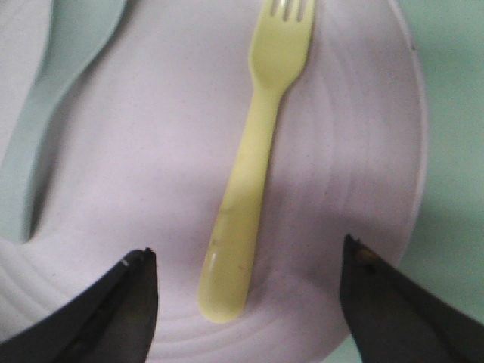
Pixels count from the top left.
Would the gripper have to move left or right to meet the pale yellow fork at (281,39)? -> right
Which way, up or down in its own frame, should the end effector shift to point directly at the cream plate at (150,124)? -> up
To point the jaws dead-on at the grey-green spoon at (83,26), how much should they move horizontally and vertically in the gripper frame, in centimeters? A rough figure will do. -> 8 cm to the left and 7 cm up
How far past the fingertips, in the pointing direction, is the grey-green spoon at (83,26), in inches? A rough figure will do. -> 3 in
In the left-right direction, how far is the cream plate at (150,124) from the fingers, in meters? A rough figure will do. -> 0.05 m to the left
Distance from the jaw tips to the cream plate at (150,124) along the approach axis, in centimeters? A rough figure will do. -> 7 cm
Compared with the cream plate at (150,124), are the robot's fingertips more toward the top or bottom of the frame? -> bottom
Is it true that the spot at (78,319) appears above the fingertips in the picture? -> no
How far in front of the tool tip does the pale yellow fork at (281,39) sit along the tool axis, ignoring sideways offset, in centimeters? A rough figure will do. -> 8 cm
